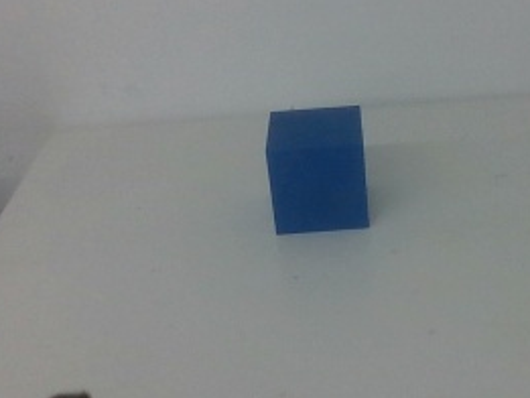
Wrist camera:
Operator: Judging by the image, how wide do you think the blue cube is in metres? No need to be exact. Number only.
Robot: 0.05
